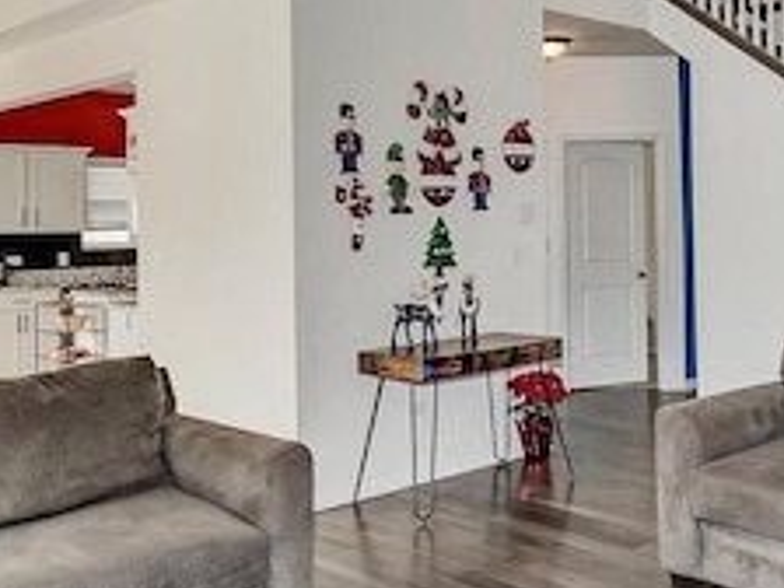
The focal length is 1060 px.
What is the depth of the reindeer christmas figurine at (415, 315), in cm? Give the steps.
Edges: (424, 279), (423, 350)
True span ≈ 35.5 cm
Span in the image = √((424 − 423)² + (350 − 279)²) = 71 px
Depth = focal length × true span ÷ span in the image = 1060 × 35.5 ÷ 71 = 530.0 cm
